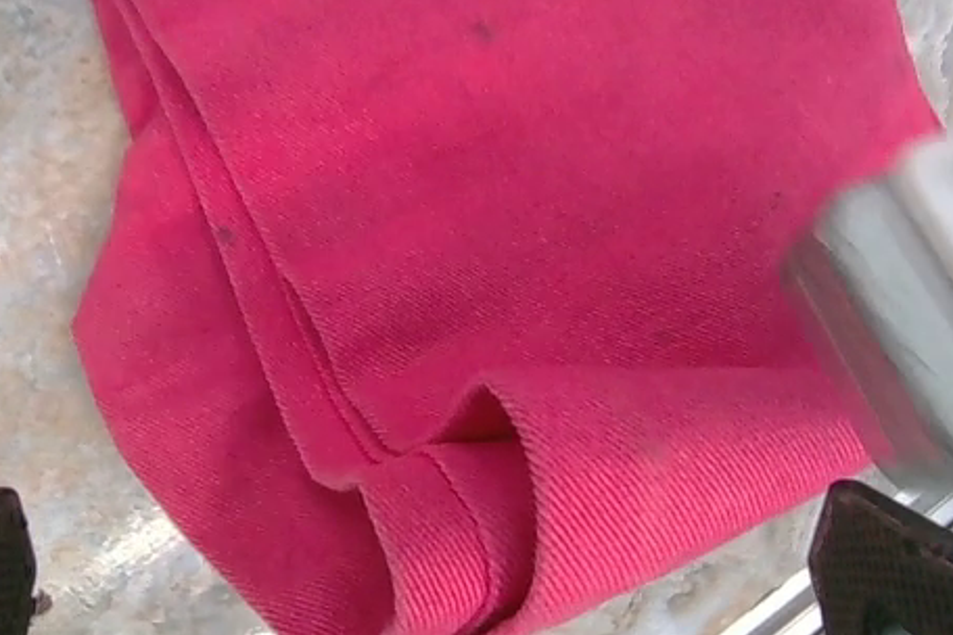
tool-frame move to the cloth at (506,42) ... right: 0.024 meters; up: 0.021 meters; forward: 0.160 meters
